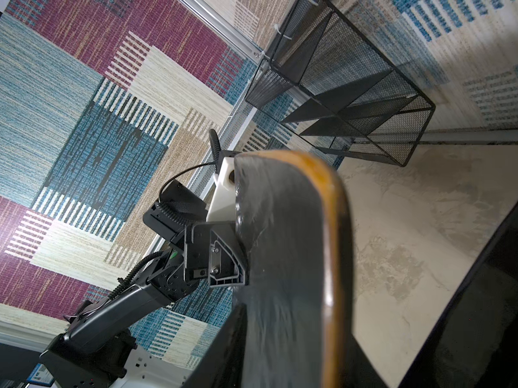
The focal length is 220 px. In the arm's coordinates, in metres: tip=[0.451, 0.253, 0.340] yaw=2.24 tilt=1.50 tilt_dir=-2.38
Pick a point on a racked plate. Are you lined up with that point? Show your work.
Racked plate: at (515, 285)
Where the gripper would land if it went straight down: (429, 383)
Gap right in the picture ≈ 0.068 m
Gap up in the picture ≈ 0.028 m
Picture right, in the arm's axes = (cos(yaw), sin(yaw)) = (cos(2.24), sin(2.24)) = (-0.620, 0.784)
Picture up, in the arm's axes = (-sin(yaw), cos(yaw)) = (-0.784, -0.620)
Move = gap right · picture right + gap up · picture up = 0.068 · (-0.620, 0.784) + 0.028 · (-0.784, -0.620) = (-0.064, 0.036) m
New position = tip + move = (0.451, 0.253) + (-0.064, 0.036) = (0.387, 0.289) m
Distance to move = √((-0.064)² + 0.036²) = 0.073 m
Lined up (within 0.02 m)? 0.073 ≥ 0.02, so no
